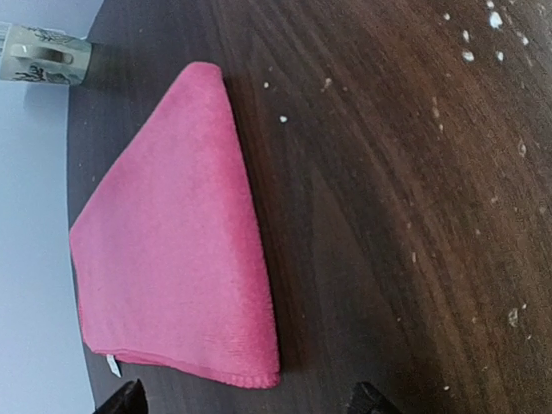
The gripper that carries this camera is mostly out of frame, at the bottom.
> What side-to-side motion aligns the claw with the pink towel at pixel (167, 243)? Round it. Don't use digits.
left four centimetres
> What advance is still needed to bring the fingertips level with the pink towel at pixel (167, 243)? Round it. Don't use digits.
ten centimetres
